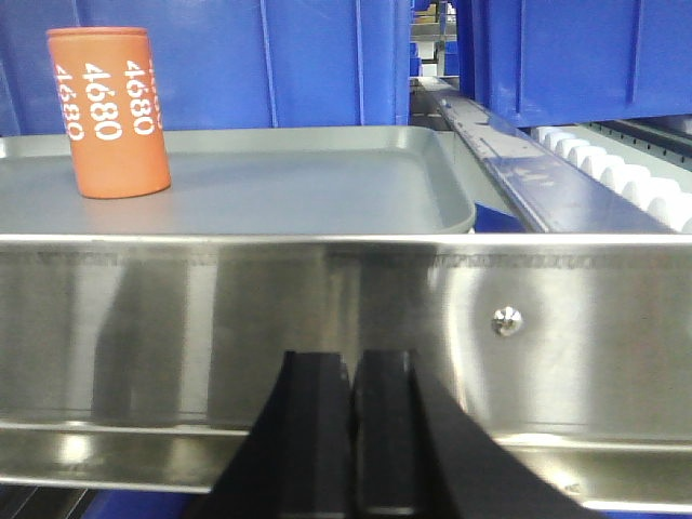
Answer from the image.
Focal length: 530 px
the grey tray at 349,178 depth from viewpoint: 31.7 cm
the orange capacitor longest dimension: 8.2 cm
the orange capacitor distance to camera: 25.3 cm
